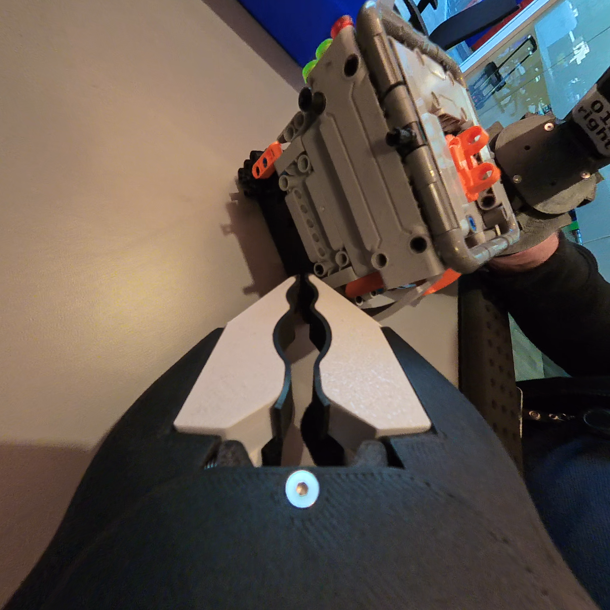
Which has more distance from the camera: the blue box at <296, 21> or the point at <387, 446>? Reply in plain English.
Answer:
Out of the point at <387, 446> and the blue box at <296, 21>, the one further from the camera is the blue box at <296, 21>.
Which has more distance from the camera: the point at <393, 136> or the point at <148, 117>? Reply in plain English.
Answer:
Out of the point at <148, 117> and the point at <393, 136>, the one further from the camera is the point at <148, 117>.
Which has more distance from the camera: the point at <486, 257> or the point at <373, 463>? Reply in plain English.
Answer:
Out of the point at <373, 463> and the point at <486, 257>, the one further from the camera is the point at <486, 257>.
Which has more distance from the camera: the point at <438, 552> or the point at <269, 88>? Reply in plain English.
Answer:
Out of the point at <269, 88> and the point at <438, 552>, the one further from the camera is the point at <269, 88>.
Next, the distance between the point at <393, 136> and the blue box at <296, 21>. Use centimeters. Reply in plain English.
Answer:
Between the point at <393, 136> and the blue box at <296, 21>, the distance is 19.1 centimeters.
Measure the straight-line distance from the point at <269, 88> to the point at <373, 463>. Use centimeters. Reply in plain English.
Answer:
Between the point at <269, 88> and the point at <373, 463>, the distance is 24.7 centimeters.
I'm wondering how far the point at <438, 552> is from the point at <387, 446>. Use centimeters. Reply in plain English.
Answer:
The distance from the point at <387, 446> to the point at <438, 552> is 2.0 centimeters.
